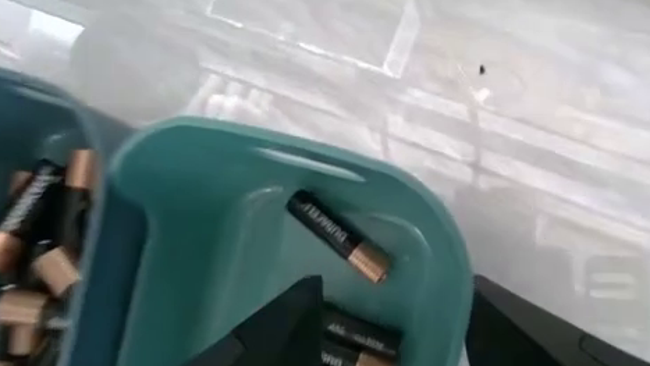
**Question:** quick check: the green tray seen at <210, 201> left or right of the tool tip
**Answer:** left

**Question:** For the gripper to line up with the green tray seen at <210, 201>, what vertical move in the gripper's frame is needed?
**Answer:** up by 0.3 inches

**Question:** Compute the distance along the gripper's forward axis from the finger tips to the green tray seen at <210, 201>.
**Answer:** 2.1 inches

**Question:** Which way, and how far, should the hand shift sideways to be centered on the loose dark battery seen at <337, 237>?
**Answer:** left by 0.6 inches

